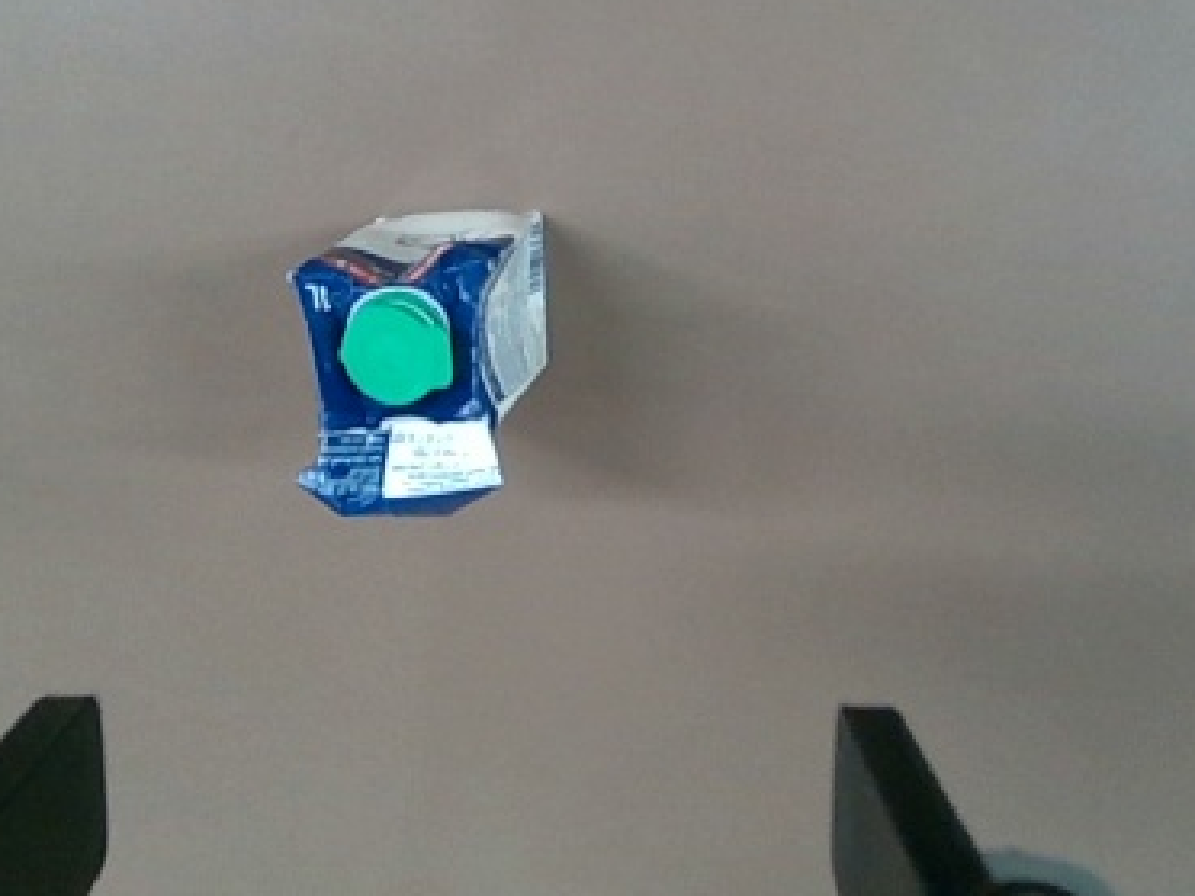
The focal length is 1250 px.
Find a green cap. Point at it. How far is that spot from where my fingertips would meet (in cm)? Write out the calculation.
Where the fingertips would meet: pixel (482, 736), depth ≈ 16.4 cm
Green cap: pixel (396, 351), depth ≈ 36.2 cm
Forward = object depth - fingertip depth = 36.2 - 16.4 = 19.8 cm
Right of the fingertips ≈ -3.8 cm
Down from the fingertips ≈ -4.0 cm
Total distance = √(forward² + right² + down²) = √(19.8² + (-3.8)² + (-4.0)²) = 20.6 cm
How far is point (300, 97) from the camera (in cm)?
55.1
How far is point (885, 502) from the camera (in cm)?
56.5
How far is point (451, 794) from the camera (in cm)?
59.7
